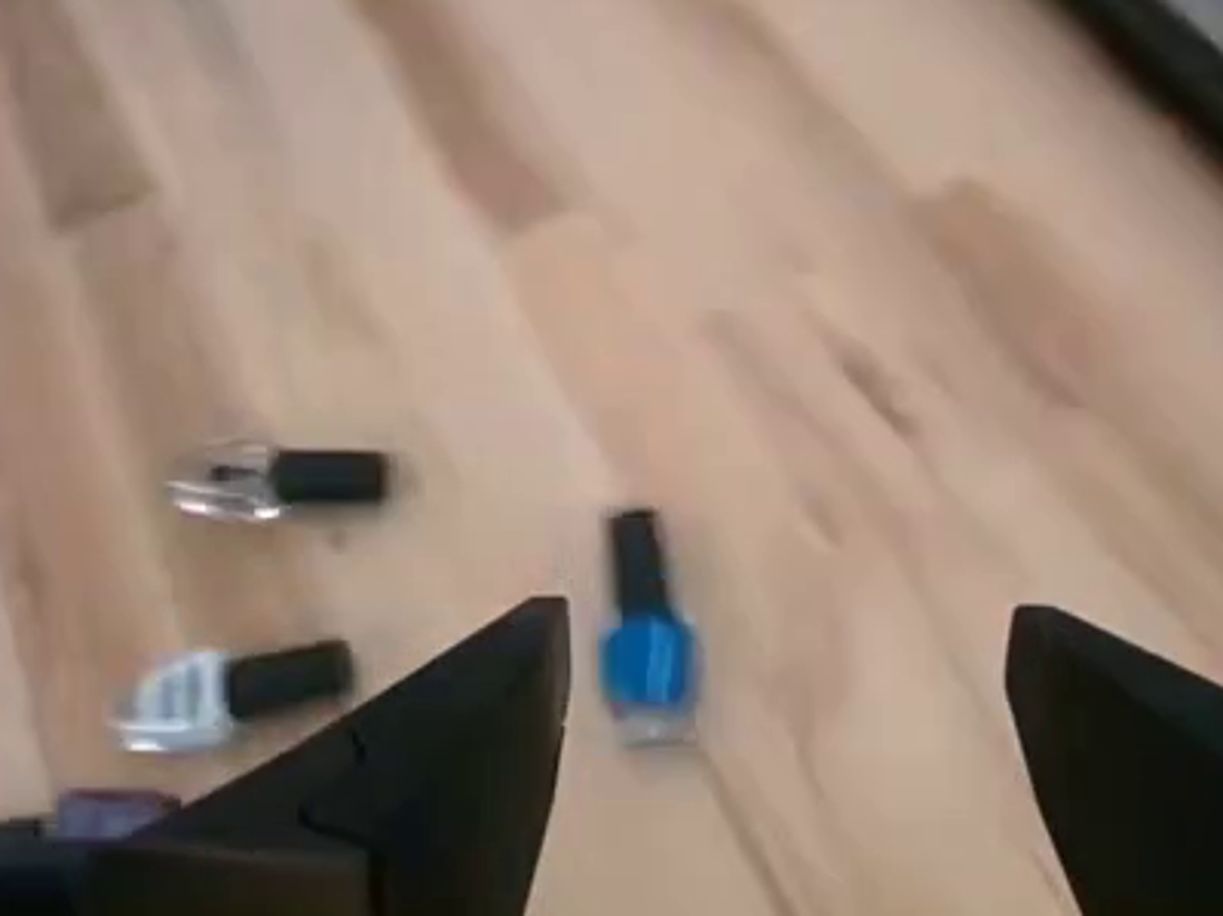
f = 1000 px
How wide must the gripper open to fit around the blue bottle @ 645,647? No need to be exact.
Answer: 2cm, roughly.
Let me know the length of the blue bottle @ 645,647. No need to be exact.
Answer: 6cm.
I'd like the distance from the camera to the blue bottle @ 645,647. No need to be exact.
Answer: The blue bottle @ 645,647 sits about 26cm away.
